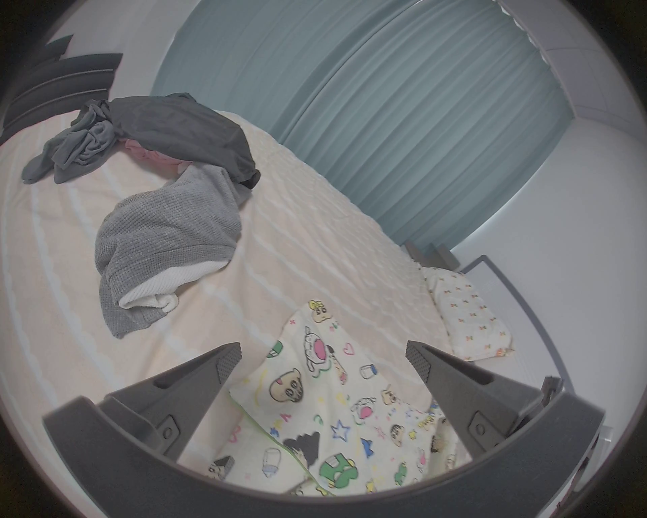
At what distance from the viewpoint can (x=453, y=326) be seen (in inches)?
26.74

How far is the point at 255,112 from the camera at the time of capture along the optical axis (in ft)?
3.332

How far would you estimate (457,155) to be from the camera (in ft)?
3.217

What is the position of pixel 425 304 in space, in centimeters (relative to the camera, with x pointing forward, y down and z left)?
(72.0, 21.0, -47.4)

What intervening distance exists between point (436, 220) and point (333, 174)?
3.108ft

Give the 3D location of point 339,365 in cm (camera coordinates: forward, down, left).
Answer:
(24.6, 16.7, -2.8)

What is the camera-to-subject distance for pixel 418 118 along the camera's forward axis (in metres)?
0.911

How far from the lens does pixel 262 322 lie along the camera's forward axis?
22.0 cm

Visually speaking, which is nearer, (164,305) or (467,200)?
(164,305)

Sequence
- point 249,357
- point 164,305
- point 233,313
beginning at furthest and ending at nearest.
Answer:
point 233,313 → point 249,357 → point 164,305

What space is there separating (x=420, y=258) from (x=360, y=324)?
1261 mm

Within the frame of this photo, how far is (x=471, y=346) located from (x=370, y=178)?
122.8 centimetres

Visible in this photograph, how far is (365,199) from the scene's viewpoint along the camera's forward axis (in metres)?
1.322

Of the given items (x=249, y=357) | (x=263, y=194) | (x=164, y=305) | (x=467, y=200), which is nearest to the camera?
(x=164, y=305)

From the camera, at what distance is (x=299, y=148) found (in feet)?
3.820

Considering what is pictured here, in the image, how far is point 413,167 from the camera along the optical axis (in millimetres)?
1114

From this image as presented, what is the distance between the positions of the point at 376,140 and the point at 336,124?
305 millimetres

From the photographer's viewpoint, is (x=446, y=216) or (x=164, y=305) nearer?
(x=164, y=305)

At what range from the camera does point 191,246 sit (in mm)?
167

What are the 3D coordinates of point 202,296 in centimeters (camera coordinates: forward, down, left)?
(18.5, 4.6, 14.7)

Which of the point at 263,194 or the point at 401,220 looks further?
the point at 401,220

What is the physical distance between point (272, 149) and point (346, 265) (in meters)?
0.684

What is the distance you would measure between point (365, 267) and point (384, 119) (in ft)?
3.646
